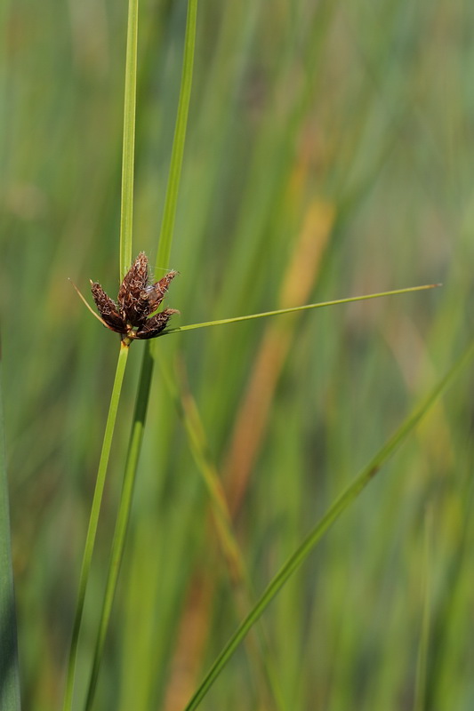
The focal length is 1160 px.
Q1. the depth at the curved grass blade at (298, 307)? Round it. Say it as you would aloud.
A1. twenty-four centimetres

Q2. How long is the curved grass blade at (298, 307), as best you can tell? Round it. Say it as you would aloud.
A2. six centimetres

